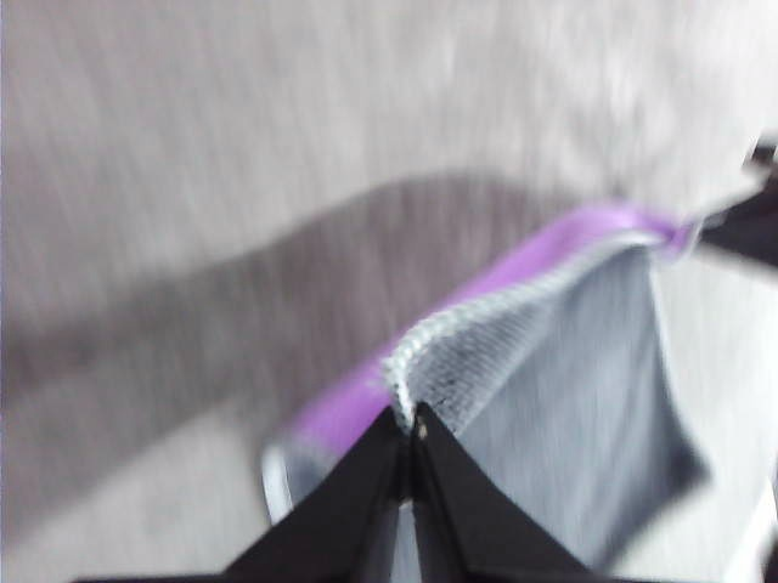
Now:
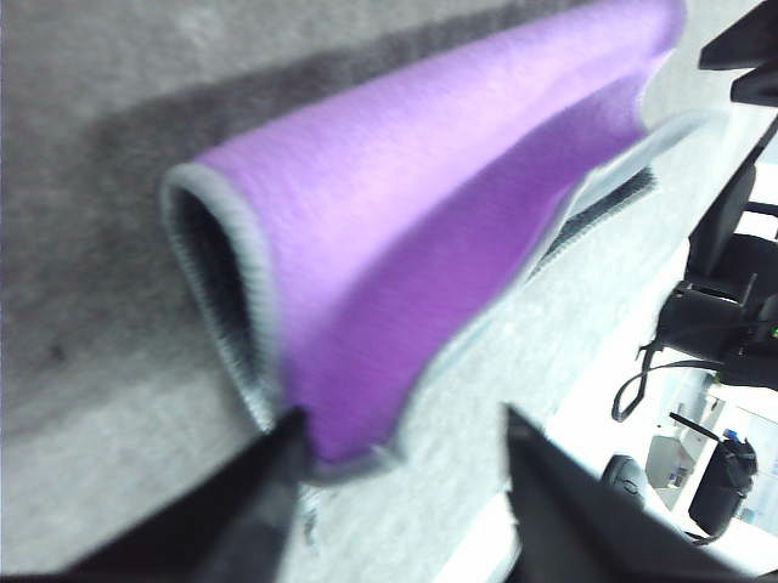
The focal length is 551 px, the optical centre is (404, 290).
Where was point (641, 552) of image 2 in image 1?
on the gripper
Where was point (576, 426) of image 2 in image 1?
out of view
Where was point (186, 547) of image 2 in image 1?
on the gripper
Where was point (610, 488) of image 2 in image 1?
on the gripper
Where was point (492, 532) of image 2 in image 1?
out of view
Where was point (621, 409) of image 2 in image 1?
out of view
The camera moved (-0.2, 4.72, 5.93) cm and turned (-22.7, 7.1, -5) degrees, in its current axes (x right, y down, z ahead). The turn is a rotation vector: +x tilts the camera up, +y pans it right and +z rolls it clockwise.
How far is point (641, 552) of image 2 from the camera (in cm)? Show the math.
Match in image 1: it moves with the camera, so can't triangulate
Depth: about 7.2 cm
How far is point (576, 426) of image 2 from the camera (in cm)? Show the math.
Match in image 1: out of view, so can't triangulate
Depth: about 43.1 cm
